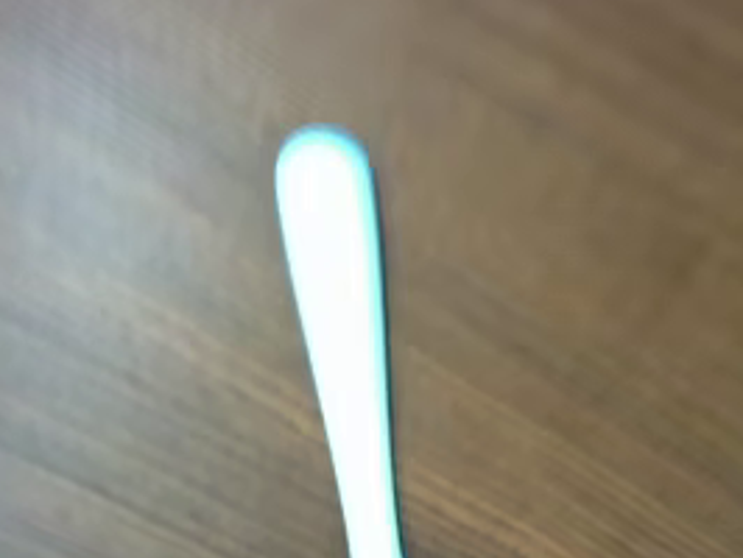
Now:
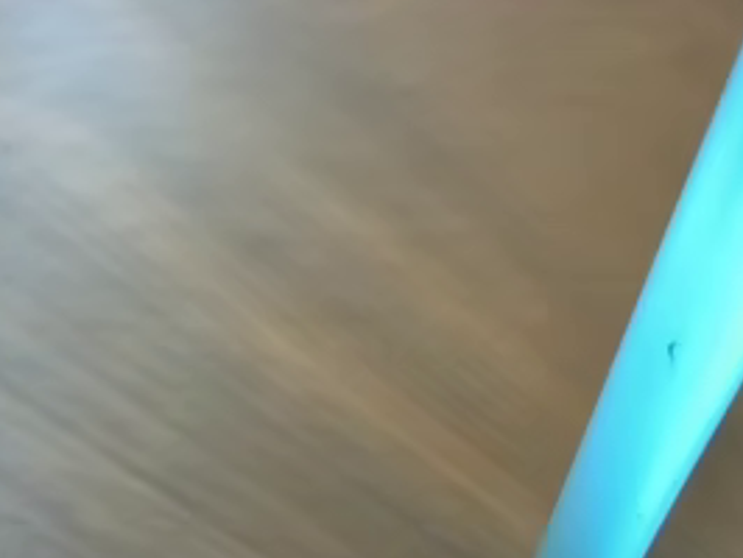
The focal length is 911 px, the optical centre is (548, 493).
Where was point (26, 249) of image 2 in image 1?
[117, 389]
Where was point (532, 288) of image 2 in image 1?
[512, 361]
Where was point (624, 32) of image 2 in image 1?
[556, 152]
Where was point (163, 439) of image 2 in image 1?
[236, 522]
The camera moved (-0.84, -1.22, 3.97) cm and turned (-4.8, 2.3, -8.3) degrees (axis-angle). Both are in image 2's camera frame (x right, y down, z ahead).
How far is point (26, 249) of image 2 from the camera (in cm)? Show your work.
In image 1: (117, 389)
Lens distortion: small
Without the rotation = (117, 389) rotated by (4.8, -2.3, 8.3) degrees = (90, 242)
Shift in x = 90 − 26 = 64 px
Pixels from centre = 90 − 548 = -458 px
Depth = (focal length × move right − pixels from centre × move ahead) ÷ shift = (911 × (-0.84) − (-458) × 3.97) ÷ 64 = (-765.24 − (-1818.26)) ÷ 64 = 1053.02 ÷ 64 = 16.5 cm
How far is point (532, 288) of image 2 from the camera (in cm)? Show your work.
In image 1: (512, 361)
Lens distortion: small
Without the rotation = (512, 361) rotated by (4.8, -2.3, 8.3) degrees = (500, 275)
Shift in x = 500 − 532 = -32 px
Pixels from centre = 500 − 548 = -48 px
Depth = (focal length × move right − pixels from centre × move ahead) ÷ shift = (911 × (-0.84) − (-48) × 3.97) ÷ (-32) = (-765.24 − (-190.56)) ÷ (-32) = -574.68 ÷ (-32) = 18.0 cm
